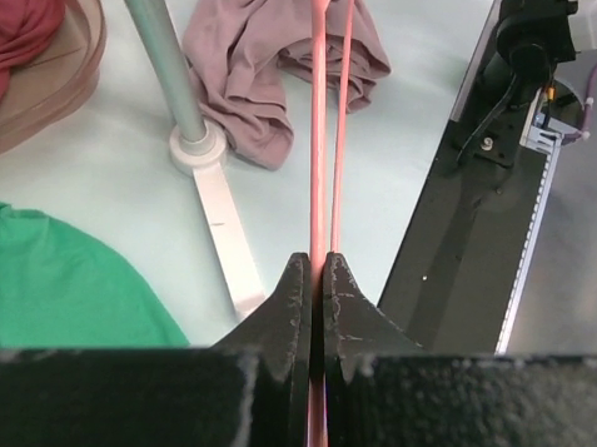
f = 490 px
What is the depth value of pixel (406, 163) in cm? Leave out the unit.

52.1

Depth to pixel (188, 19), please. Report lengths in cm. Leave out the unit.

56.3

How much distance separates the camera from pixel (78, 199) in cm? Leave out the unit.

48.6

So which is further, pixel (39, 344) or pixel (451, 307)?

pixel (451, 307)

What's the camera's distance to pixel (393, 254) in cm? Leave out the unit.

48.7

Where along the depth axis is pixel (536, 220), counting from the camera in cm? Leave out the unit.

50.4

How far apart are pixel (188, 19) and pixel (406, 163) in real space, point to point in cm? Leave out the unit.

30.1

